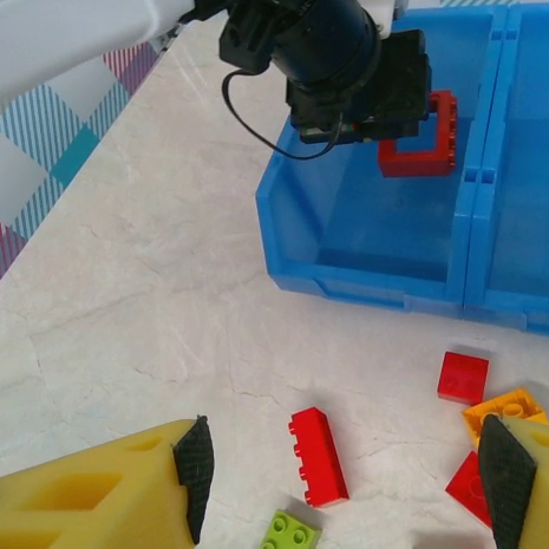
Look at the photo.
To put the red square @ [463, 376] on the opposite side of the red brick @ [319, 455] in the camera's view, should it be moved left or right? Left
Would pushing the red square @ [463, 376] toward the gripper mean moving it rightward in the camera's view? No
Which image half, left or right, should the arm drop a lid in so it shares a side with the part of the blue bin @ [366, 283]? Right
